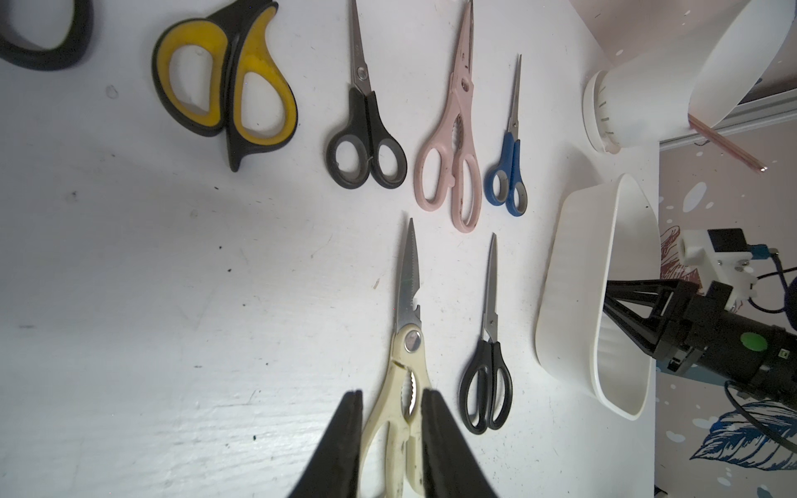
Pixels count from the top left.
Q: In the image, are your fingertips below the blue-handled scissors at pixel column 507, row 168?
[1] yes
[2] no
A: [1]
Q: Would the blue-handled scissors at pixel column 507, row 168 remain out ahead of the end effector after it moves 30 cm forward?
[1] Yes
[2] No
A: [2]
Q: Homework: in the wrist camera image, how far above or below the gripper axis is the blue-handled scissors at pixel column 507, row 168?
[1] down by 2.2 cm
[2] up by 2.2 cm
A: [2]
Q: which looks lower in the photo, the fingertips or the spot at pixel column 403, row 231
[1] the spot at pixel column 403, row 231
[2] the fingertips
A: [2]
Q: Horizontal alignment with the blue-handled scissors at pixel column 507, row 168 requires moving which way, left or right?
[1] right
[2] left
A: [1]
